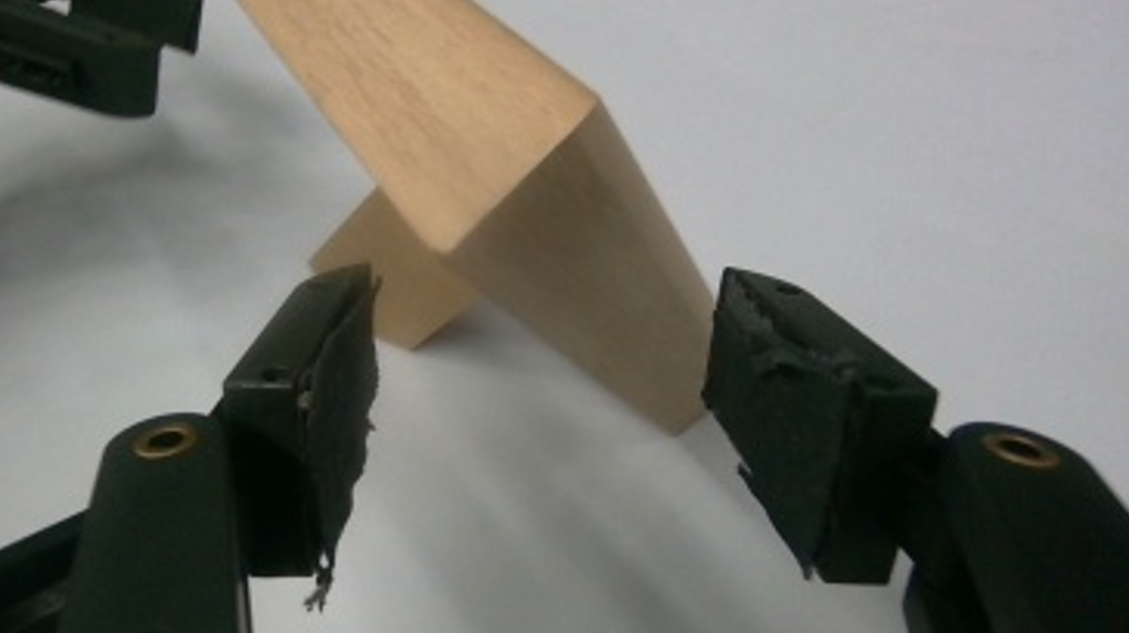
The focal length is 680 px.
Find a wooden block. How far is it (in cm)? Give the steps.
Location: (485, 141)
Edges: (405, 221), (556, 69)
Span in pixels = √((556 - 405)² + (221 - 69)²) = 214 px
True span ≈ 2.8 cm
Depth = focal length × true span / span in pixels = 680 × 2.8 / 214 = 8.9 cm
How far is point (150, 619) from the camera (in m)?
0.05
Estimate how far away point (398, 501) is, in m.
0.18
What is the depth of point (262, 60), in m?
0.33
